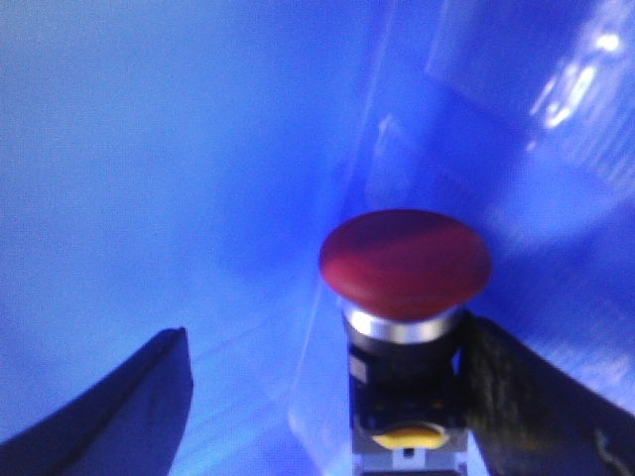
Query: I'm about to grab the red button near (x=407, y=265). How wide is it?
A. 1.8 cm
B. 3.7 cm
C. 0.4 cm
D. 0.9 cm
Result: B
